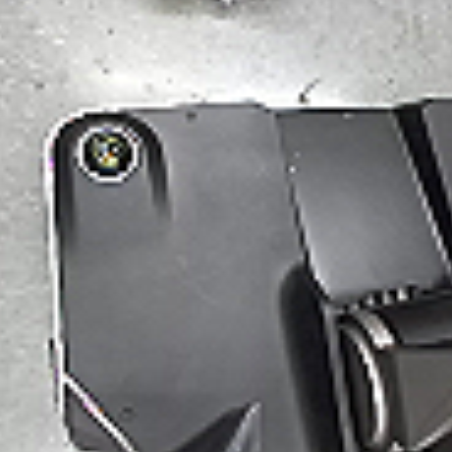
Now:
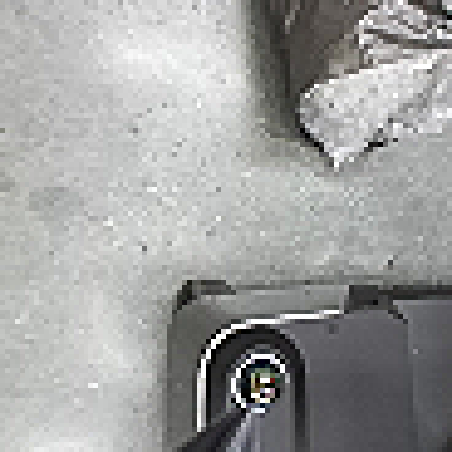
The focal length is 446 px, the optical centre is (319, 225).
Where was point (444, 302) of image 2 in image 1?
[332, 113]
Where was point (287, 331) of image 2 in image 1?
[138, 115]
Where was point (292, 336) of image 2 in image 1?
[144, 119]
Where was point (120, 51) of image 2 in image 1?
out of view
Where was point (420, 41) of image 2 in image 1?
out of view
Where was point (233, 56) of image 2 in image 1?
out of view
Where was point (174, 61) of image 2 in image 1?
out of view
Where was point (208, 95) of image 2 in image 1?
out of view
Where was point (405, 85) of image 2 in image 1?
out of view
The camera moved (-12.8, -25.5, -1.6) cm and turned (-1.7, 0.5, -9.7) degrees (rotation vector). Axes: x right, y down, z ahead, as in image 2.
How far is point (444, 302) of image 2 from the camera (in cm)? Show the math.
Match in image 1: (332, 113)
Lens distortion: small
Without the rotation = (332, 113) rotated by (1.7, -0.5, 9.7) degrees = (348, 102)
Parallax in y = 102 − 302 = -200 px
Pixels from centre = 102 − 225 = -123 px
Depth = (focal length × move down − pixels from centre × move ahead) ÷ parallax = (446 × (-25.5) − (-123) × (-1.6)) ÷ (-200) = (-11373 − 196.8) ÷ (-200) = -11569.8 ÷ (-200) = 57.8 cm
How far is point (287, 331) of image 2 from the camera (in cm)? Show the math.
Match in image 1: (138, 115)
Lens distortion: small
Without the rotation = (138, 115) rotated by (1.7, -0.5, 9.7) degrees = (154, 71)
Parallax in y = 71 − 331 = -260 px
Pixels from centre = 71 − 225 = -154 px
Depth = (focal length × move down − pixels from centre × move ahead) ÷ parallax = (446 × (-25.5) − (-154) × (-1.6)) ÷ (-260) = (-11373 − 246.4) ÷ (-260) = -11619.4 ÷ (-260) = 44.7 cm
